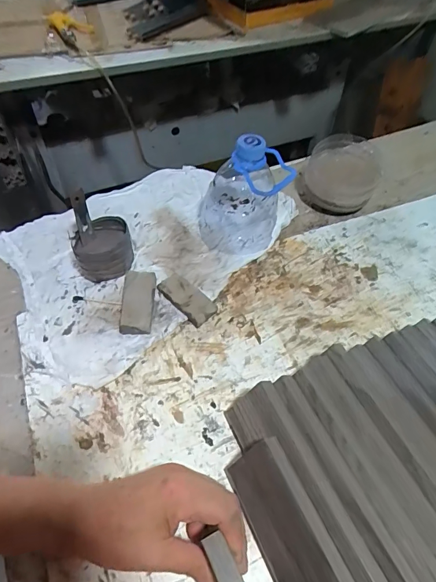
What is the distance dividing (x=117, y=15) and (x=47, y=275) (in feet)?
3.18

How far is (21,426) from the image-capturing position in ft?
1.21

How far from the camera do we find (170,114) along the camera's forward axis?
4.861 ft

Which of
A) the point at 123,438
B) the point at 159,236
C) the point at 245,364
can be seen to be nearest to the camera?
the point at 123,438

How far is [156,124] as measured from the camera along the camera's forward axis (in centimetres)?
145.9

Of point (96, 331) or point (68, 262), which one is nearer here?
point (96, 331)

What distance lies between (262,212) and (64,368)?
30.1 cm

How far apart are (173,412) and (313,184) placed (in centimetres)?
36.5

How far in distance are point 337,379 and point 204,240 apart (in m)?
0.25

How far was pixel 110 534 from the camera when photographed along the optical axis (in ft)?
0.87

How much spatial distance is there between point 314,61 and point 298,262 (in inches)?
36.03

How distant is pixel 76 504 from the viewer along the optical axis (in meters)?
0.27

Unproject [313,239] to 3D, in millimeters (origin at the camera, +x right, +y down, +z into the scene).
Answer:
(126, -69, 529)

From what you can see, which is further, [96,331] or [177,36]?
[177,36]

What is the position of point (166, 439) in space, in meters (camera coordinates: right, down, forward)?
(-0.047, 0.136, 0.363)

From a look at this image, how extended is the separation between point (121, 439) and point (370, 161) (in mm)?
489

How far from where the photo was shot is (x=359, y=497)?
29.9 centimetres

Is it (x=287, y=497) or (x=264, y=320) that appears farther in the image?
(x=264, y=320)

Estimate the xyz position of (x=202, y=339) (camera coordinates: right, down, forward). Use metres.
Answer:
(-0.016, 0.053, 0.429)

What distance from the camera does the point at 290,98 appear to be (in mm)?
1565

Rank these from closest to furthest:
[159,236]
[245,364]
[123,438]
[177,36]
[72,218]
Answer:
[123,438] < [245,364] < [159,236] < [72,218] < [177,36]

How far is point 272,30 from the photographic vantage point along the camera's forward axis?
1.10 meters

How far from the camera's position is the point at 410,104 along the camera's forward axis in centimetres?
130.4
